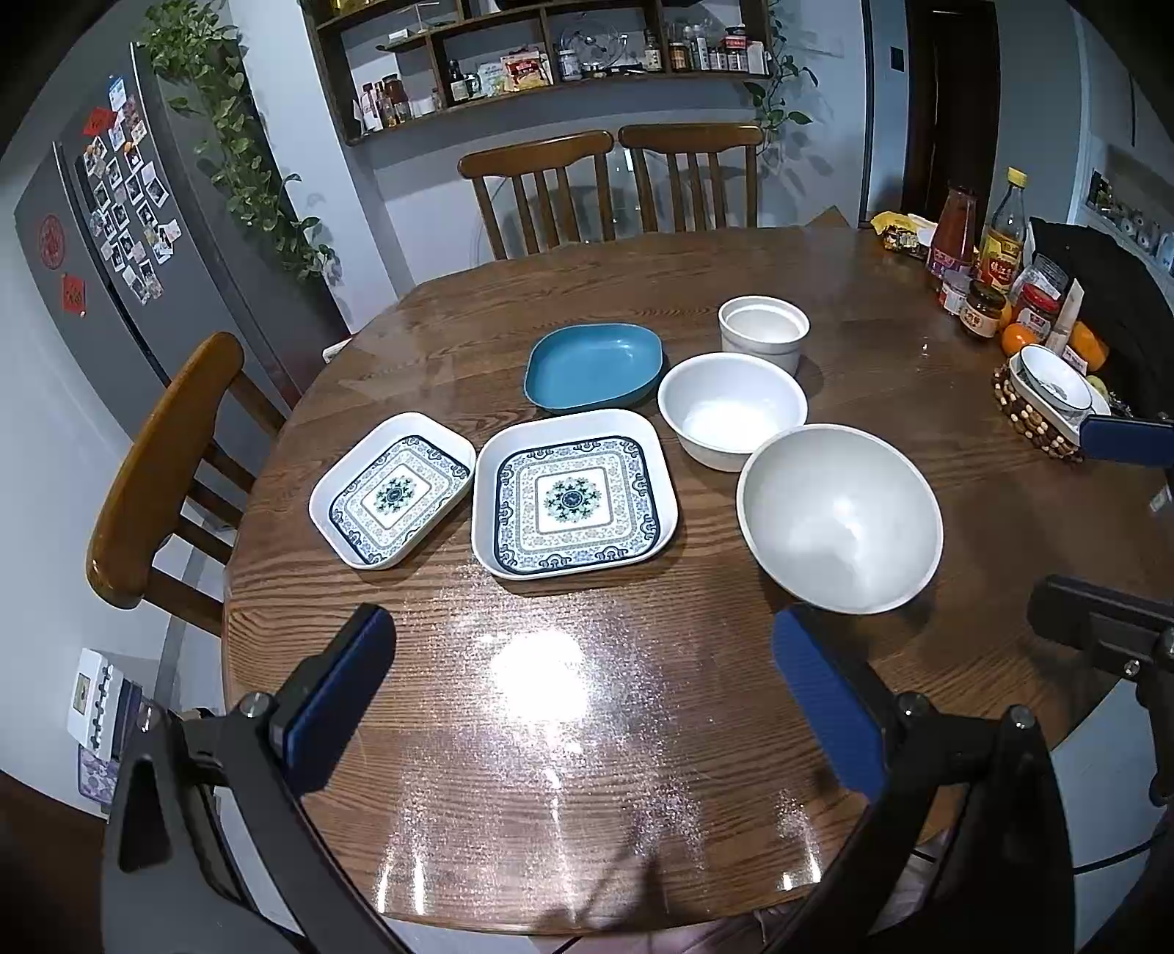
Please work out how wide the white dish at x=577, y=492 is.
about 150 millimetres
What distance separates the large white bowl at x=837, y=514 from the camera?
about 289 millimetres
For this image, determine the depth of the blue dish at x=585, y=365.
about 445 millimetres
